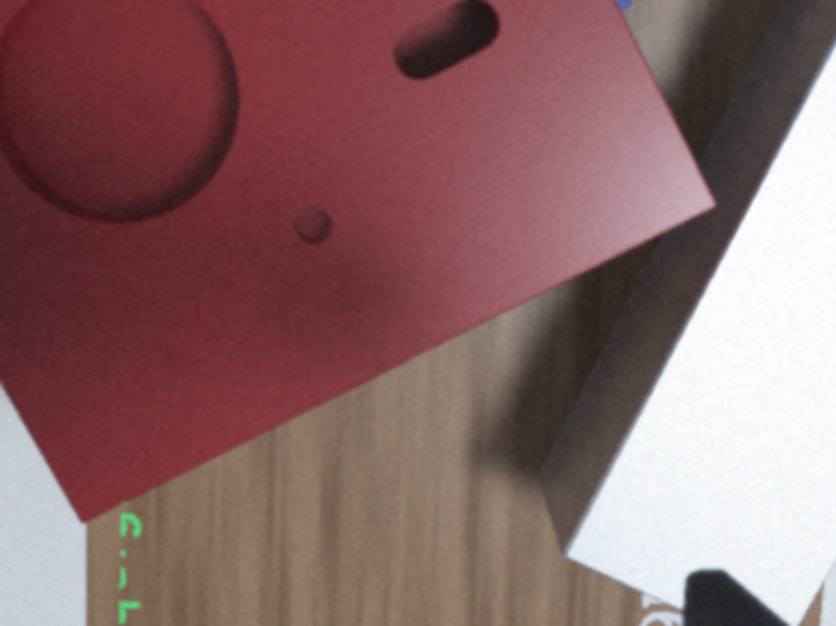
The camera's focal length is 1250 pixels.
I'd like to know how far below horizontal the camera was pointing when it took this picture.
77 degrees
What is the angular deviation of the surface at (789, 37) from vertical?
0 degrees
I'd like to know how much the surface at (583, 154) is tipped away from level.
0 degrees
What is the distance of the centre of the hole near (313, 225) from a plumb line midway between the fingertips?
3 cm
